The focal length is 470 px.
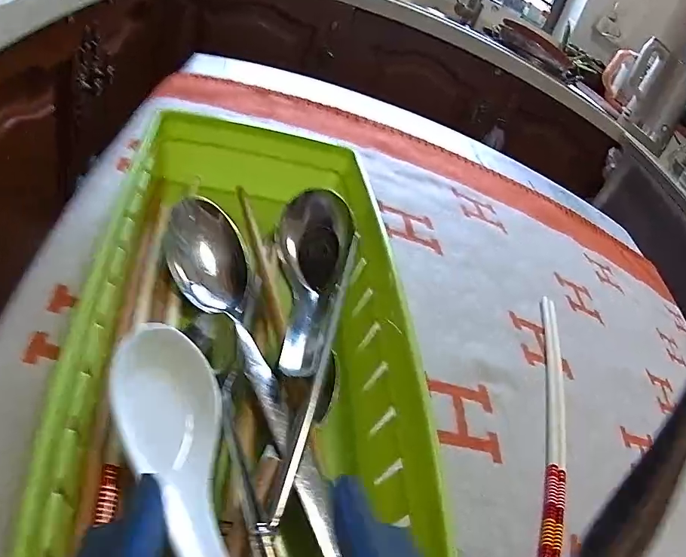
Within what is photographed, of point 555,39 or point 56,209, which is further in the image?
point 555,39

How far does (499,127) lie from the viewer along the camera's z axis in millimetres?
1027

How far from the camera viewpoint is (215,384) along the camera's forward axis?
161mm

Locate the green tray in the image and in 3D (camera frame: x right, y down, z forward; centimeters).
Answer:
(402, 388), at (2.2, 3.9, 16.4)

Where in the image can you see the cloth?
[644, 403]

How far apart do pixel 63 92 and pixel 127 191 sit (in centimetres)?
38.2

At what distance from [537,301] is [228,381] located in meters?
0.256

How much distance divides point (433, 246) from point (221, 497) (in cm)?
23.5

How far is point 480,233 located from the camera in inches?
14.66

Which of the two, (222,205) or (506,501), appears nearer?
(506,501)

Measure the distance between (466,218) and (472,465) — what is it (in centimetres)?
23.0

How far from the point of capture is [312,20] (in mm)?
838

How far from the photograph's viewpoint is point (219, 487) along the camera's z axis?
13.8cm

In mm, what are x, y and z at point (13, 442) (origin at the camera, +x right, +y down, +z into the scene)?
(-115, 55, 125)

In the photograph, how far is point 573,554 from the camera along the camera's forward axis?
0.609 ft

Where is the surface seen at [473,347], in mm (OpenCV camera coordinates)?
(76, 37, 261)

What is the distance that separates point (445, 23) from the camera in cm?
85.9

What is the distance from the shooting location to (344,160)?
27.7cm

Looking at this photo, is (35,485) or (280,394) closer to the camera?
(35,485)
